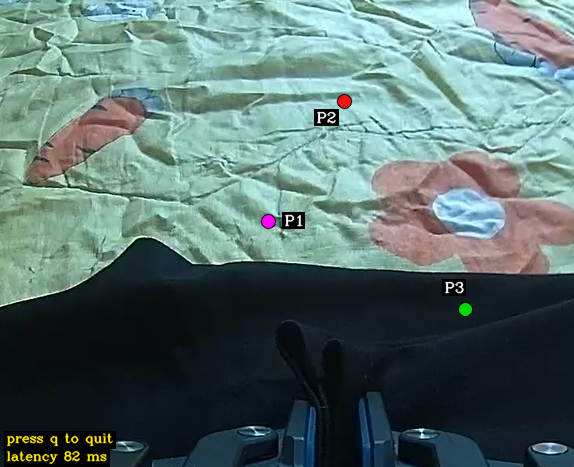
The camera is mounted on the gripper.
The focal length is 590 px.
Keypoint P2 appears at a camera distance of 34.5 centimetres.
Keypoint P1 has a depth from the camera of 25.5 centimetres.
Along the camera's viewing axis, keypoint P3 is 18.9 centimetres out.
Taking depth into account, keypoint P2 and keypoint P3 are 18.9 centimetres apart.
